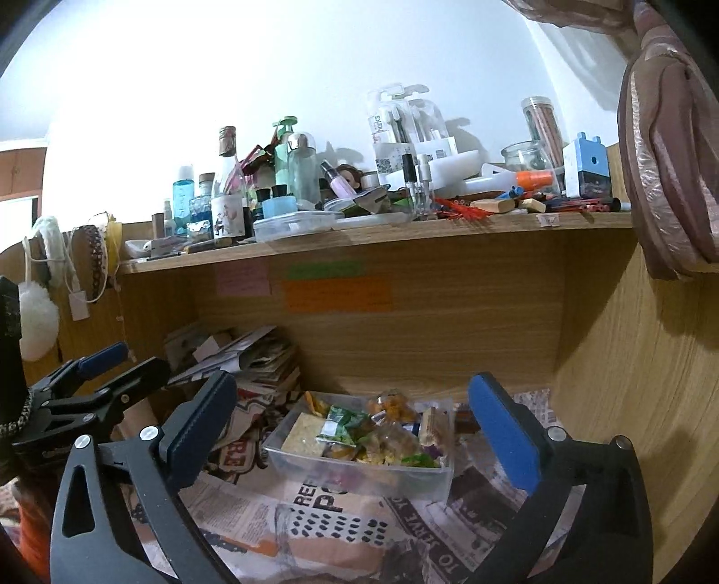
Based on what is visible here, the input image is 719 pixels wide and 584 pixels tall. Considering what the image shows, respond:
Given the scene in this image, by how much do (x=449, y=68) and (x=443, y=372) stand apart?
0.558 m

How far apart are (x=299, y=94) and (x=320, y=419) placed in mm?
577

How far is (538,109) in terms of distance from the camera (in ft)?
0.859

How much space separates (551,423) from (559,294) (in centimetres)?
22.8

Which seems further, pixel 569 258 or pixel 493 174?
pixel 569 258

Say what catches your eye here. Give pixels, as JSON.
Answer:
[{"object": "white fluffy puff", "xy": [38, 314]}]

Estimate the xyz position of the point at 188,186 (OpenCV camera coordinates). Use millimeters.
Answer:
(-295, -199, 405)

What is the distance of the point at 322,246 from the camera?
25.0cm

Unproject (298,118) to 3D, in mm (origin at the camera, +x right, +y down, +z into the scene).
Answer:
(-103, -340, 441)

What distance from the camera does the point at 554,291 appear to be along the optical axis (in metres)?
0.381

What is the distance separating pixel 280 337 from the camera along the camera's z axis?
54.7 cm

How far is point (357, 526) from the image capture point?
0.253m

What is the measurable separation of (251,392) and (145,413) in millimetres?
213

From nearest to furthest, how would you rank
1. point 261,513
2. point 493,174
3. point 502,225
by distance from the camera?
1. point 502,225
2. point 493,174
3. point 261,513

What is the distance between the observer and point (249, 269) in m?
0.526

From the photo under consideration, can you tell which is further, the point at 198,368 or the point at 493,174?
the point at 198,368

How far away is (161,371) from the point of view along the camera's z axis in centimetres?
13.5

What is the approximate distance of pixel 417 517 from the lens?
25.5 centimetres
